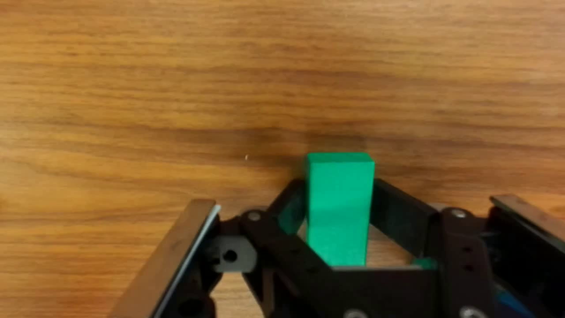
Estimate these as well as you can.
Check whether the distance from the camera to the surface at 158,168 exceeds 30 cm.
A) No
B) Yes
A)

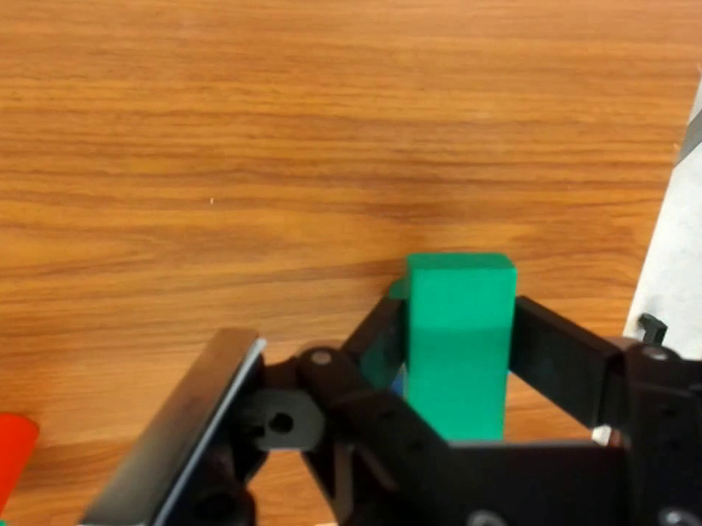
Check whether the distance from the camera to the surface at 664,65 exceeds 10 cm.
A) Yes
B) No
A)

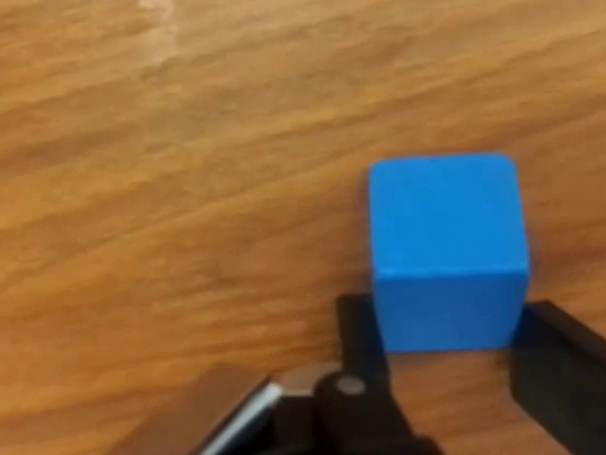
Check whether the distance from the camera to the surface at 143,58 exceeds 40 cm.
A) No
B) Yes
A)

